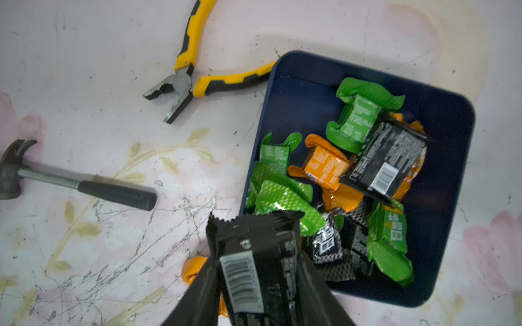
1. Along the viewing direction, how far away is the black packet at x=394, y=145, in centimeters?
18.1 centimeters
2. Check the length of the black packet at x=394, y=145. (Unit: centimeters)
7.6 centimeters
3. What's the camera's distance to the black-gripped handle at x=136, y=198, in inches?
7.9 inches
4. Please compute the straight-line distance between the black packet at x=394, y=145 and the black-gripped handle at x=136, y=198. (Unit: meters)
0.274 meters
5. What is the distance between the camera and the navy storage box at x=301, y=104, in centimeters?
21.3 centimeters
